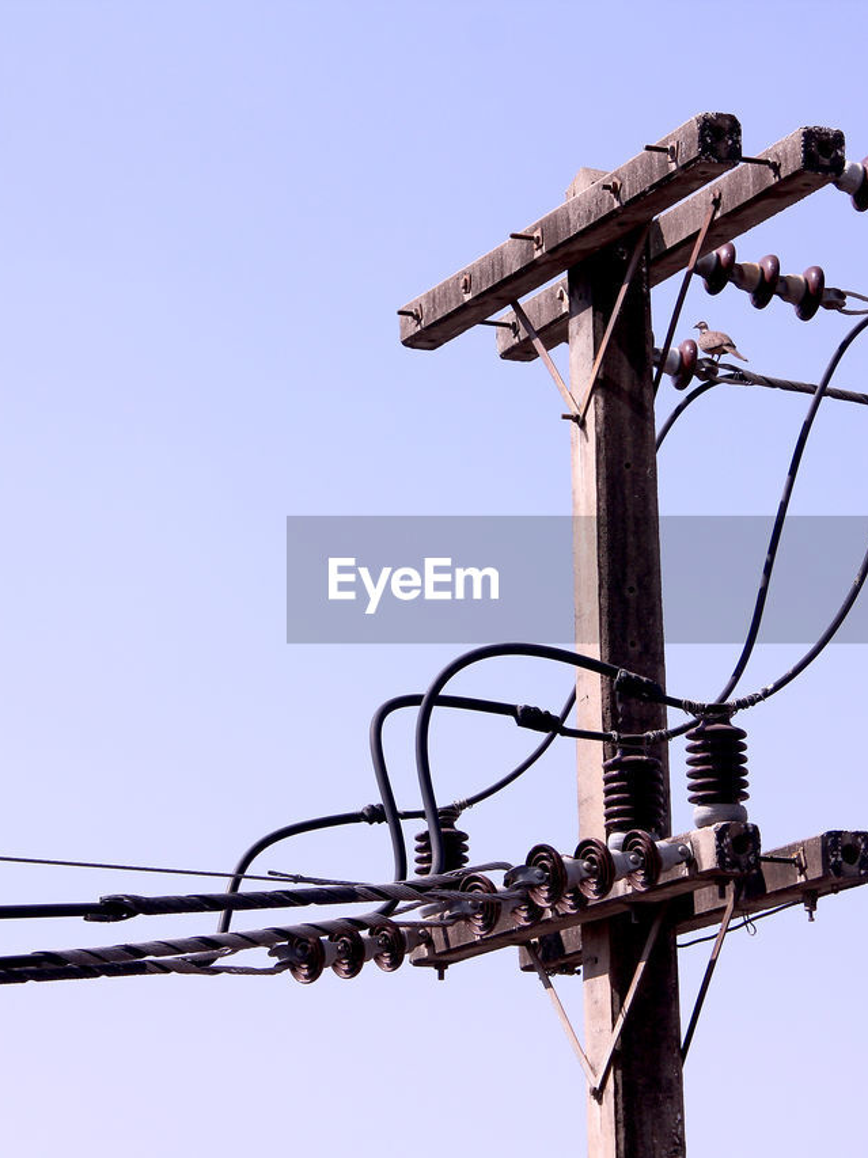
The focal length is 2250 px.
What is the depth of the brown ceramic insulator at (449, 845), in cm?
850.8
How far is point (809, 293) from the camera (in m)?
9.38
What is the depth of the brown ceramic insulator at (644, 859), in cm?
757.8
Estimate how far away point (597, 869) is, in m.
7.70
